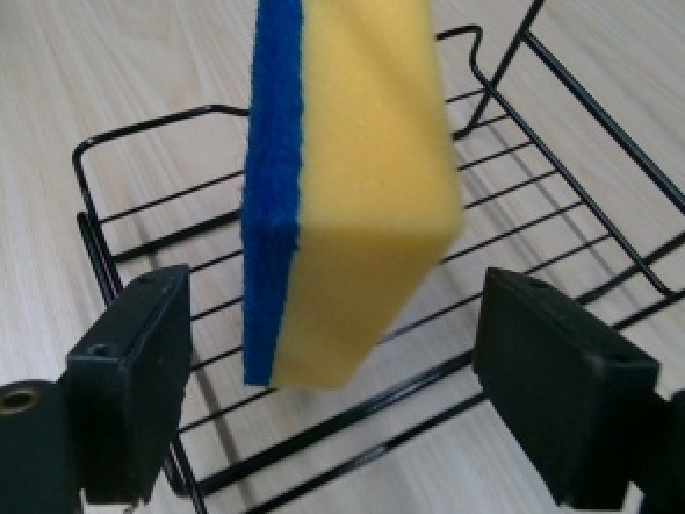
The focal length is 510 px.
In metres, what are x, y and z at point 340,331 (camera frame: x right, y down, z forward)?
(-0.001, 0.018, 0.121)

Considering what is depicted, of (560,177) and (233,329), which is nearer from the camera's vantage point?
(233,329)

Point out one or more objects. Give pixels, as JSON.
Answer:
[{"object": "sponge", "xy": [351, 168]}, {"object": "rack", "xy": [398, 333]}]

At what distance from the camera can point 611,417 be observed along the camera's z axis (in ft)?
0.239

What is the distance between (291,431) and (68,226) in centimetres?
14.1

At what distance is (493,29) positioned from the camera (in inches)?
12.90

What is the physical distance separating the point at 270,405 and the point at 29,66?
0.772ft

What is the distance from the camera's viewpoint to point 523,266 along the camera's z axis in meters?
0.251

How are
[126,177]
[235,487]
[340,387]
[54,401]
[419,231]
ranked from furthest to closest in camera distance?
1. [126,177]
2. [235,487]
3. [340,387]
4. [419,231]
5. [54,401]

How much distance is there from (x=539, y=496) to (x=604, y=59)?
10.25 inches

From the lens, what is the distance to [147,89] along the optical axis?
0.890ft

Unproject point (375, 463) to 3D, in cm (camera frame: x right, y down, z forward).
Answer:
(1.2, 8.1, 19.9)

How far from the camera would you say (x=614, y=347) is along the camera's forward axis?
7.5cm

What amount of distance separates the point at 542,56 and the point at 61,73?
0.813 feet

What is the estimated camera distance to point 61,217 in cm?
22.8

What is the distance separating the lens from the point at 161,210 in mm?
237

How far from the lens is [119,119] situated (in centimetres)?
25.9

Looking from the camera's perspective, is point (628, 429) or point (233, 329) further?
point (233, 329)
